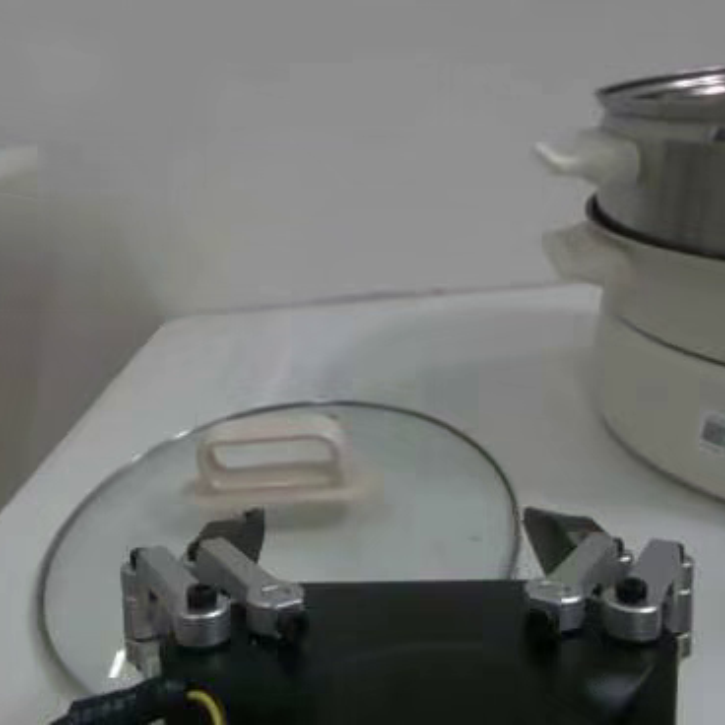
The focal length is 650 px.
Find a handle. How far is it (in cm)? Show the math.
Position in the image: (599, 160)
Edge pixels: (540, 157), (639, 157)
Size in pixels = 639 - 540 = 99 px
Physical size ~ 5.4 cm
Depth = focal length * physical size / size in pixels = 650 * 5.4 / 99 = 35.5 cm
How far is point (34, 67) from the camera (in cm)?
66.4
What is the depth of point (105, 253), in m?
0.744
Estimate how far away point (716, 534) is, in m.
0.350
